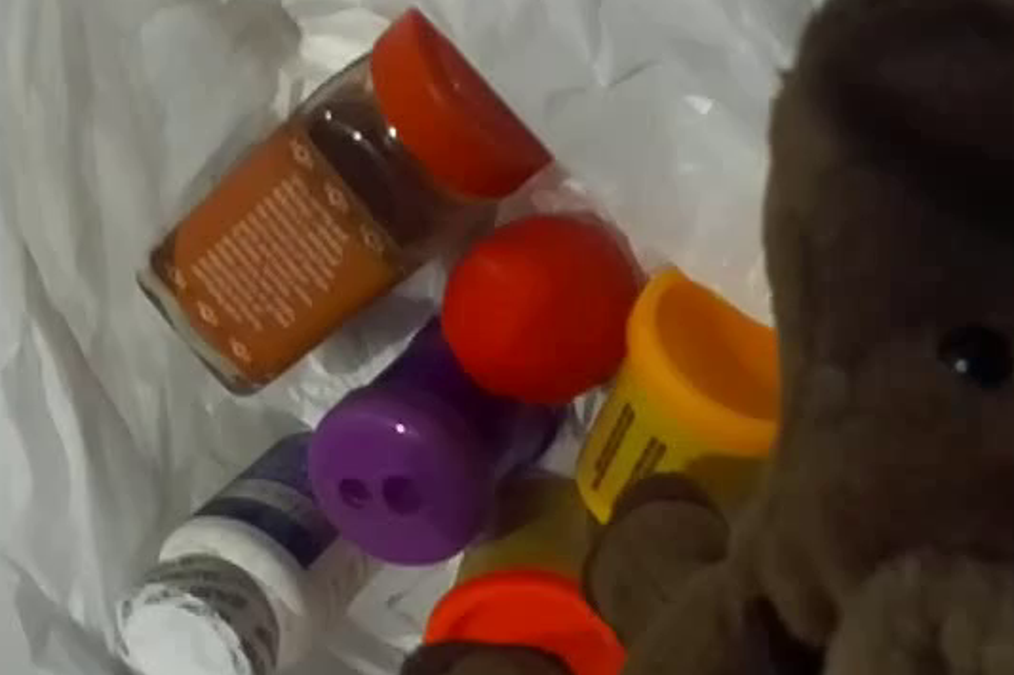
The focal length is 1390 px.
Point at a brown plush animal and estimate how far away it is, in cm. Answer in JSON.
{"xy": [942, 544], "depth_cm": 13.4}
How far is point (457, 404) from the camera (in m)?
0.322
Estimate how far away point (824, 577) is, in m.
0.138
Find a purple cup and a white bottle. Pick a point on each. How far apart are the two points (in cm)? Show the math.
Purple cup: pixel (417, 443), depth ~ 31.6 cm
White bottle: pixel (257, 582), depth ~ 34.3 cm
Gap in the image plane ~ 5.4 cm
Depth gap = 34.3 - 31.6 = 2.7 cm
Straight-line distance = sqrt(gap in the image plane**2 + depth gap**2) = sqrt(5.4**2 + 2.7**2) = 6.0 cm
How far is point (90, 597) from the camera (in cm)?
34.9
